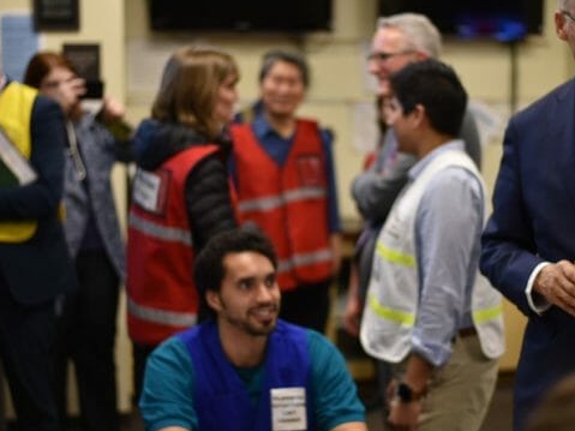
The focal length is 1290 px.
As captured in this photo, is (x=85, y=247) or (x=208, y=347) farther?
(x=85, y=247)

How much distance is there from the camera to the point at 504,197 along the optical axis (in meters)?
2.47

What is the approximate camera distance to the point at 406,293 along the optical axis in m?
3.40

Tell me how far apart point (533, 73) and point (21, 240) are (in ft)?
11.5

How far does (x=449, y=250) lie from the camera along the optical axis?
327cm

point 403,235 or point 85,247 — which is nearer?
point 403,235

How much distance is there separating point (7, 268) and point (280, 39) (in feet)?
9.25

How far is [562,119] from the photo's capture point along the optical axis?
2353 mm

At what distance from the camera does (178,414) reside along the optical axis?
301 centimetres

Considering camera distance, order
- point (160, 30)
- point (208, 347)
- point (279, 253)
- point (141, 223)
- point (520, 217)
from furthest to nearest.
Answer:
point (160, 30), point (279, 253), point (141, 223), point (208, 347), point (520, 217)

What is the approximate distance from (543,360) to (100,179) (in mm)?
2889

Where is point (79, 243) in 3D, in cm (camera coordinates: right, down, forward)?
(-80, 11, 498)

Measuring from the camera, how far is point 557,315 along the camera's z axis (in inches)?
93.0

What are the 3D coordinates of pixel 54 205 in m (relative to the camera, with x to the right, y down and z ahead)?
(-0.74, -0.03, 4.14)

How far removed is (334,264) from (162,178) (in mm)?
1282

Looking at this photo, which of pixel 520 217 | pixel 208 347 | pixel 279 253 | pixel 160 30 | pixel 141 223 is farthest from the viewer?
pixel 160 30

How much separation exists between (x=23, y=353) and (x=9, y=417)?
168 centimetres

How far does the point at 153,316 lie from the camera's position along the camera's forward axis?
13.5 feet

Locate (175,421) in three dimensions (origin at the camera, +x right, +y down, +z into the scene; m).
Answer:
(-0.26, 0.48, 3.00)

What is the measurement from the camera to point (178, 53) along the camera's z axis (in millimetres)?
4192

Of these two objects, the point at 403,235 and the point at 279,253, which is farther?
the point at 279,253

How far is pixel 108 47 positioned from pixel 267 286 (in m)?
2.62

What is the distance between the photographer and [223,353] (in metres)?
3.14
